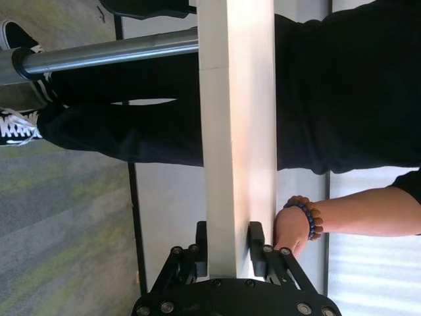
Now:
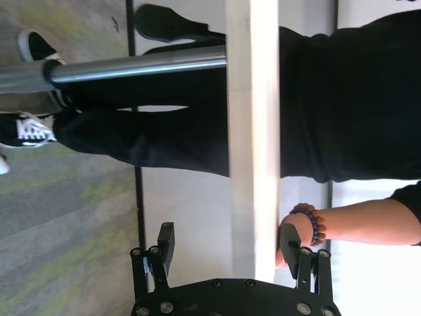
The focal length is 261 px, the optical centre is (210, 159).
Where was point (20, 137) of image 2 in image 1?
[3, 135]
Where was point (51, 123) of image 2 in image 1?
[35, 119]
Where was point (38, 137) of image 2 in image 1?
[22, 134]
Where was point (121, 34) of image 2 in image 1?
[108, 25]
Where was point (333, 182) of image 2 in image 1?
[331, 172]
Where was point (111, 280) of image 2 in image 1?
[108, 278]
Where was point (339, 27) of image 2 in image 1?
[334, 11]
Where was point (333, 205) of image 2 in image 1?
[331, 196]
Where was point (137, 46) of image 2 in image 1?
[124, 37]
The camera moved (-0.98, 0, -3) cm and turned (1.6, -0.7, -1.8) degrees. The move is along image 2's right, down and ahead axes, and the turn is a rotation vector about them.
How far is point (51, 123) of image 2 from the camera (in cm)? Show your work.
Same point in image 1: (35, 119)
Lens distortion: small
Without the rotation = (35, 119) rotated by (-1.6, 0.7, 1.8) degrees = (42, 121)
Shift in x = 42 - 51 = -9 px, too small to triangulate
Depth ≈ 79.8 cm
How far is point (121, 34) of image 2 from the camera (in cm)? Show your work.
Same point in image 1: (108, 25)
Lens distortion: small
Without the rotation = (108, 25) rotated by (-1.6, 0.7, 1.8) degrees = (117, 32)
Shift in x = 117 - 121 = -4 px, too small to triangulate
Depth ≈ 129.0 cm
